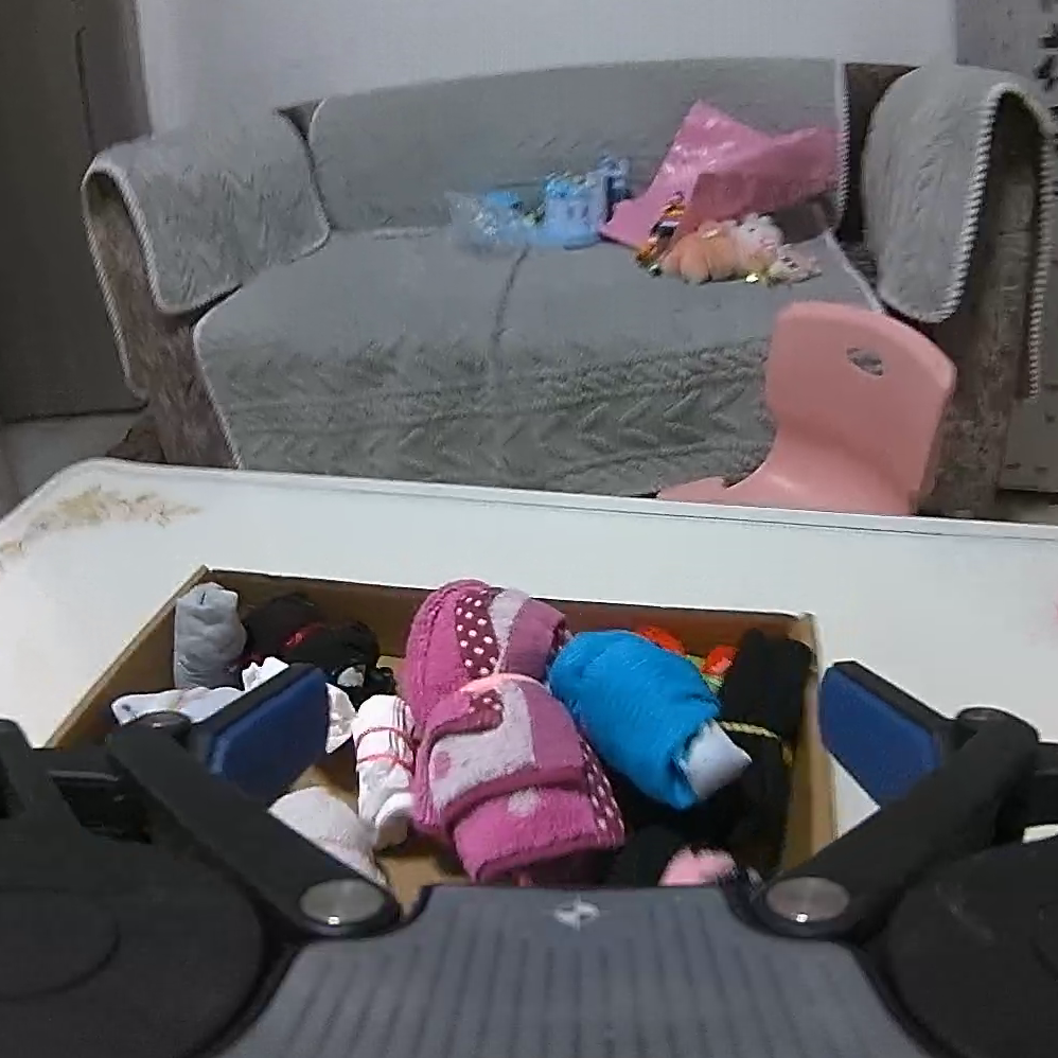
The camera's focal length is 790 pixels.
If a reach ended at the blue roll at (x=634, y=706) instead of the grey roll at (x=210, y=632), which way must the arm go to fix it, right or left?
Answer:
left
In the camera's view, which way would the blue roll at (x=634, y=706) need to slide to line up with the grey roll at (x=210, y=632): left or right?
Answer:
left
